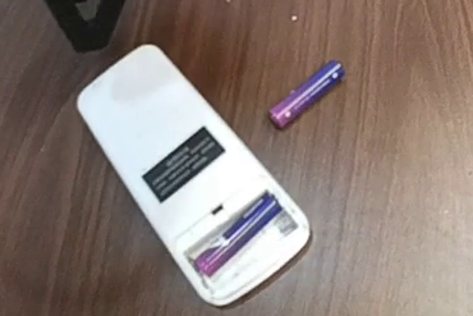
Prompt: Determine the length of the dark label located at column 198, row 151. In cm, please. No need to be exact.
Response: 3 cm.

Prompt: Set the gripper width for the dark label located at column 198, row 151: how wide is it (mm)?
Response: 16 mm.

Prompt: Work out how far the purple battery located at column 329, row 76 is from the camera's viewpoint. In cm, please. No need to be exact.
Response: 20 cm.

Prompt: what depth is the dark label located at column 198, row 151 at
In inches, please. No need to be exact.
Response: 7 in.

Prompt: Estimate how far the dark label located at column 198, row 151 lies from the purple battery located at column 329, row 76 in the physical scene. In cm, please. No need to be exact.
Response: 7 cm.

